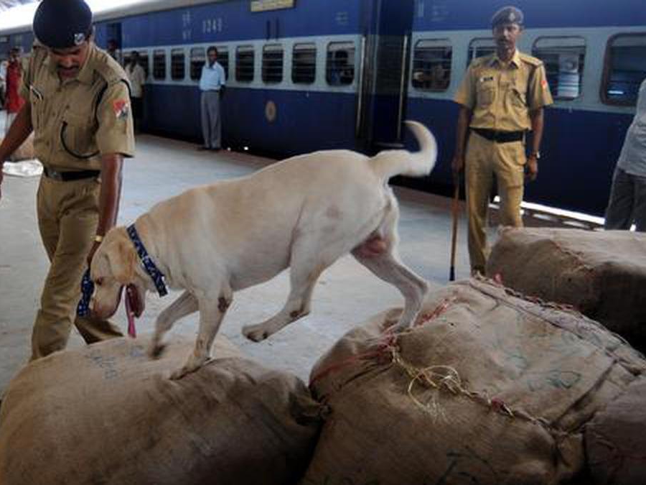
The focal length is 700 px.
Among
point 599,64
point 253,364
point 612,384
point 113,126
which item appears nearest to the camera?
point 612,384

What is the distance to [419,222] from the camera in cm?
709

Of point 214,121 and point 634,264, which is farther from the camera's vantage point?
point 214,121

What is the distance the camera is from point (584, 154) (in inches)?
266

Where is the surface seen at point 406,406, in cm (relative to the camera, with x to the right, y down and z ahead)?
(20, 40, 170)

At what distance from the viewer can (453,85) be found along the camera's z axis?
26.2 ft

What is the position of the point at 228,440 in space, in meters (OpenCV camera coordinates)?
(-0.26, 0.54, 1.88)

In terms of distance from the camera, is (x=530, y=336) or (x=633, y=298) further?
(x=633, y=298)

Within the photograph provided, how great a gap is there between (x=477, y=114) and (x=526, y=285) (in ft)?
7.86

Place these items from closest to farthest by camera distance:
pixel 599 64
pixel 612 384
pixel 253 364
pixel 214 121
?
pixel 612 384 → pixel 253 364 → pixel 599 64 → pixel 214 121

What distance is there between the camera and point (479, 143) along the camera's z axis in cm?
491

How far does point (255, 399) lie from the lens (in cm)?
199

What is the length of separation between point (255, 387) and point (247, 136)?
10.6 m

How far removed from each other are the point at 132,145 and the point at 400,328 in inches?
50.2

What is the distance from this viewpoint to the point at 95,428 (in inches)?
75.1

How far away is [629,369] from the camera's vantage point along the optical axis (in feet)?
6.19

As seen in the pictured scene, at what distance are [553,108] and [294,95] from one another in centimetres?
464

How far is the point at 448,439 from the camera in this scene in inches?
63.6

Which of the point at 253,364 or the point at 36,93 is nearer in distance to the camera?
the point at 253,364

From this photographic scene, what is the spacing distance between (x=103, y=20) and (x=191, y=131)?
4993 mm

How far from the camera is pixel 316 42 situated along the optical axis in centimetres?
1000

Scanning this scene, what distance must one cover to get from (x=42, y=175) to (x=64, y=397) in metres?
1.32

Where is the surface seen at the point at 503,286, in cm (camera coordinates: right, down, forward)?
(66, 16, 258)
